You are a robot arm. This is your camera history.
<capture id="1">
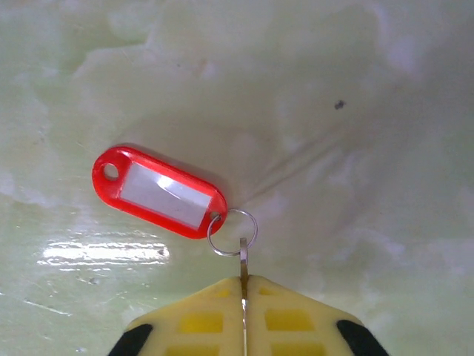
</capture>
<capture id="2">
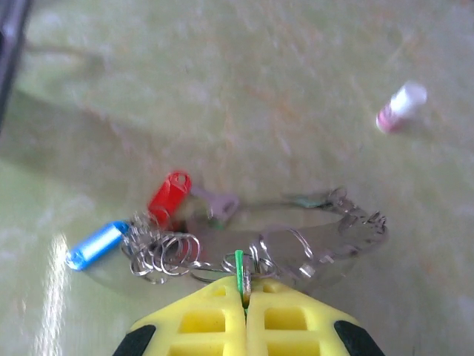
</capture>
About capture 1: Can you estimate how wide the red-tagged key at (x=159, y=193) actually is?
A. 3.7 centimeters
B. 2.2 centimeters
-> B
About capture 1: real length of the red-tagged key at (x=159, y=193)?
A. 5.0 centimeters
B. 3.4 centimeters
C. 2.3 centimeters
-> A
